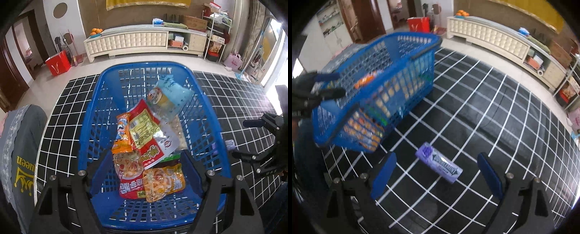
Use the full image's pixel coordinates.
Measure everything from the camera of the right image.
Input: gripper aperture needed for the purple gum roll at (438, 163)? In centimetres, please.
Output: Approximately 2.8 centimetres.
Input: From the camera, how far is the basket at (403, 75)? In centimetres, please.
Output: Approximately 14.4 centimetres.
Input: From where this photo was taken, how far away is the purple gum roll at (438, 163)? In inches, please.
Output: Approximately 6.2 inches.
